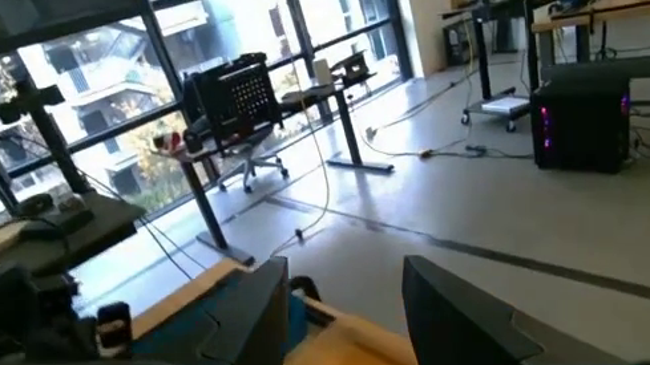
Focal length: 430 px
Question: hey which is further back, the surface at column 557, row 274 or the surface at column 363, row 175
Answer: The surface at column 363, row 175 is farther.

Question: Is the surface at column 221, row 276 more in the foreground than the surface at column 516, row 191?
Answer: yes

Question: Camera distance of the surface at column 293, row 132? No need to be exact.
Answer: Depth: 4.6 m.

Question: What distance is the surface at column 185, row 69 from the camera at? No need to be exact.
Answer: Close to 4.3 m.

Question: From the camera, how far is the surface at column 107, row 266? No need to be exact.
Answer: I'd estimate 3.5 m.

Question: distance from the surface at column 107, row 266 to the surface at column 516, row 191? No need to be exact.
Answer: The distance is about 3.2 m.

